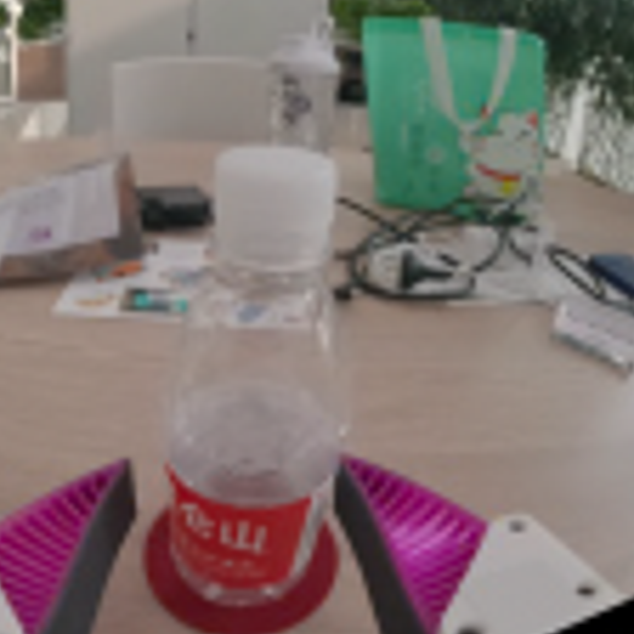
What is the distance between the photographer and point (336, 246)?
514mm

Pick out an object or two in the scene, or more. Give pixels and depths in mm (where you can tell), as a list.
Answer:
- green bag (455,104): 547 mm
- clear plastic water bottle (251,410)
- light wooden table (82,393): 279 mm

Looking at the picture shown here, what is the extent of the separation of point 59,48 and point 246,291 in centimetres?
303.0

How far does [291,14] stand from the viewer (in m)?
2.323

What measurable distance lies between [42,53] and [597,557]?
3186 mm

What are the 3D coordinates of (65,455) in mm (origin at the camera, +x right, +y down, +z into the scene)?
(-132, 78, 235)

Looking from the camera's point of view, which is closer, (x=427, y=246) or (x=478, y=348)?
(x=478, y=348)

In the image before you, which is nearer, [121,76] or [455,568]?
[455,568]

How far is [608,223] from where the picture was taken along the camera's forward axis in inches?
29.34

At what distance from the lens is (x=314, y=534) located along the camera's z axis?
0.162 metres

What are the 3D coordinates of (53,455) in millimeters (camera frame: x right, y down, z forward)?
(-139, 79, 234)

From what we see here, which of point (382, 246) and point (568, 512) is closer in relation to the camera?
point (568, 512)

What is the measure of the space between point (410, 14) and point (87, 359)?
290.5cm

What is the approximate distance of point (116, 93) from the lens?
87.4cm

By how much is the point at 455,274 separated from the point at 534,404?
17.1 centimetres

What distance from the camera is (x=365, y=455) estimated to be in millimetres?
273

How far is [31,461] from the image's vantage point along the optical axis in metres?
0.226

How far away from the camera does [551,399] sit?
33.2cm
